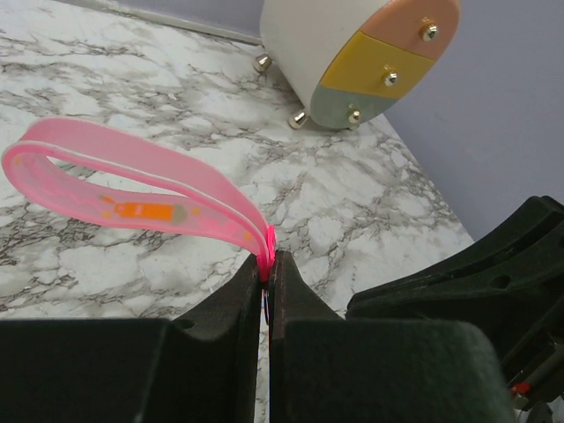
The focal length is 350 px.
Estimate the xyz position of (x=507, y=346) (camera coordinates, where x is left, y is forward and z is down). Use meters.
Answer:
(-0.114, 0.175, 0.067)

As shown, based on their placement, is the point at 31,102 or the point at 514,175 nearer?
the point at 31,102

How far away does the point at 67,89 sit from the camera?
34.8 centimetres

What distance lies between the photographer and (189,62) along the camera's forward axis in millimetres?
485

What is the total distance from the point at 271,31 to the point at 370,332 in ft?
1.822

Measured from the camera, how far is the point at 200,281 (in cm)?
31.7

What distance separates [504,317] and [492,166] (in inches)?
23.54

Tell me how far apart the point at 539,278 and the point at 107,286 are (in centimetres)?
28.2

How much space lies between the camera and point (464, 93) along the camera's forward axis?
68.9 centimetres

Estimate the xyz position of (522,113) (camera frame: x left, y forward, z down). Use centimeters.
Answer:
(-43.6, 62.8, -18.9)

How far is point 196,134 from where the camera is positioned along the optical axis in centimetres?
41.6

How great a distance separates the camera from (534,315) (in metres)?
0.167

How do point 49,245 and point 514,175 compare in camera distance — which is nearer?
point 49,245

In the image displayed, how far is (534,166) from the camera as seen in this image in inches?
24.76

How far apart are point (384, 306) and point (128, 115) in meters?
0.332

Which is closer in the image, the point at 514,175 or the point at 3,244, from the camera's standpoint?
the point at 3,244

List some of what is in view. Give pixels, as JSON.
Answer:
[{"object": "keyring", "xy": [142, 211]}]

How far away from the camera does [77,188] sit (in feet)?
0.341
